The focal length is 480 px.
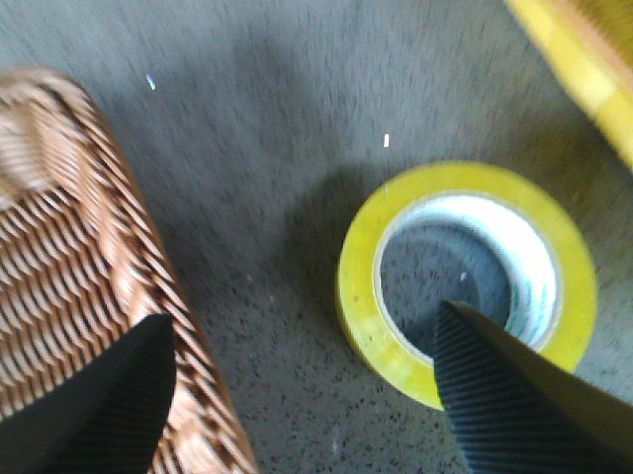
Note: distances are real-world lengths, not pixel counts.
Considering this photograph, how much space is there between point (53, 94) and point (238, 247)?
0.115 meters

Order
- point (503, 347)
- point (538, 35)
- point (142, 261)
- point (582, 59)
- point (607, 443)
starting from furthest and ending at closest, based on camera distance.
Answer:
point (538, 35), point (582, 59), point (142, 261), point (503, 347), point (607, 443)

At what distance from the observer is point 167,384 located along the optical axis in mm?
105

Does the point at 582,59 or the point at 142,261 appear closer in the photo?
the point at 142,261

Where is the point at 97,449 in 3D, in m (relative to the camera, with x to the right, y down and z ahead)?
(-0.033, 0.036, 0.074)

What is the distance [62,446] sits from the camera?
6.5 centimetres

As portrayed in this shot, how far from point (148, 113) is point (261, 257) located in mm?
110

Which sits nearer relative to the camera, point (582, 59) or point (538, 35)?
point (582, 59)

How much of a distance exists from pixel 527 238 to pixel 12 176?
9.99 inches

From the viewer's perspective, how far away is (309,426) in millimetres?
244

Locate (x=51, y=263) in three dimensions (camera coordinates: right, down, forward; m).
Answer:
(-0.136, 0.025, 0.251)

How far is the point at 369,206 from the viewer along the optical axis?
0.217 meters

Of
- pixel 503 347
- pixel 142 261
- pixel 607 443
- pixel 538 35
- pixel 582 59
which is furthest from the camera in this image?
pixel 538 35

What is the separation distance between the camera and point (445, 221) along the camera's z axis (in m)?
0.256

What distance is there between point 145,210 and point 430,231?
0.148 metres

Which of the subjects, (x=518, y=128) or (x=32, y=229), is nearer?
(x=32, y=229)

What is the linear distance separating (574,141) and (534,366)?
0.237 m

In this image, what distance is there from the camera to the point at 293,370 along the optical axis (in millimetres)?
250

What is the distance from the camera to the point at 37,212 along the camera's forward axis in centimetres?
25.6

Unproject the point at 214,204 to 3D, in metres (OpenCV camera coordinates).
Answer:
(-0.058, -0.006, 0.274)

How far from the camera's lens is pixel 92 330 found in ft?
0.802

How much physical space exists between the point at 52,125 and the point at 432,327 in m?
0.210

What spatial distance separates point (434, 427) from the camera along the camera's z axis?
246 mm
